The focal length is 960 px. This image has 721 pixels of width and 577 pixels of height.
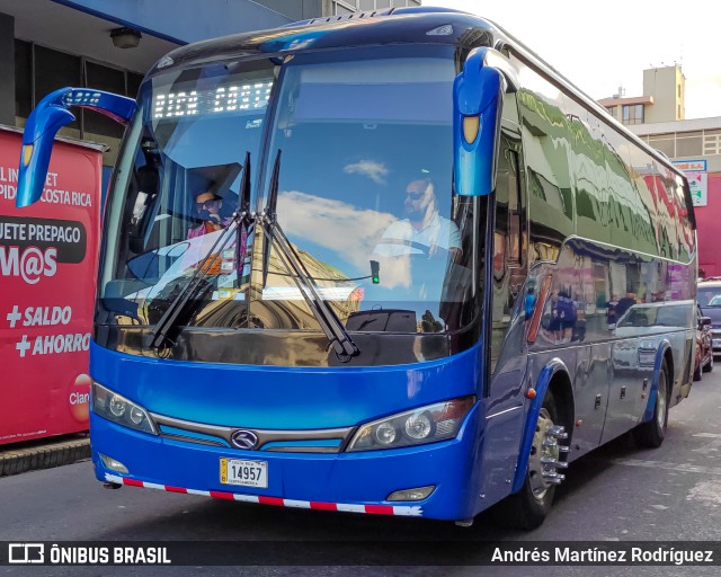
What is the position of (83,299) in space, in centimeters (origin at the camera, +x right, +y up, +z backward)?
(-254, -10, -884)

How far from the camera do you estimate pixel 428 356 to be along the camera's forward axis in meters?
4.84

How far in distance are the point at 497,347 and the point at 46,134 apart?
301cm

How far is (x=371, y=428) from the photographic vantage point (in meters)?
4.84

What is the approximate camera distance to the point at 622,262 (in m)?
8.30

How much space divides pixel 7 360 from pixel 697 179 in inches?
2001

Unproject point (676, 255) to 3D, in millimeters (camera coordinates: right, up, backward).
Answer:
(3653, 384, -11109)

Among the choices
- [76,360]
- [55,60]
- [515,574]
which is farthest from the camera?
[55,60]

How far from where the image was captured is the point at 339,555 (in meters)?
5.55

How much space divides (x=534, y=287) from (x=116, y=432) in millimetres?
2640

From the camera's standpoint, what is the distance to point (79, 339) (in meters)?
8.84

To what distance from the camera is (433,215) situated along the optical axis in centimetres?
499

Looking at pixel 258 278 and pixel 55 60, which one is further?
pixel 55 60

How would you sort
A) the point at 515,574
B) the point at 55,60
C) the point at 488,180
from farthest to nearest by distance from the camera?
the point at 55,60, the point at 515,574, the point at 488,180

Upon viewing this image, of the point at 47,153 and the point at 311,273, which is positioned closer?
the point at 311,273

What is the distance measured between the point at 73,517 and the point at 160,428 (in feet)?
5.56

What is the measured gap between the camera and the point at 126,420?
5.40m

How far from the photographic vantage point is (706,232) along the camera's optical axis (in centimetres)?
5503

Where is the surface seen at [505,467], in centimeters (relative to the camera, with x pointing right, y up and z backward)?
(82, -102, -547)

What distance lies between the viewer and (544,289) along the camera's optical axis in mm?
6164

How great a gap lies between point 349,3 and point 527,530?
17.1 metres

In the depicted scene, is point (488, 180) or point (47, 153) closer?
point (488, 180)

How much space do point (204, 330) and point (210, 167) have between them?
37.4 inches
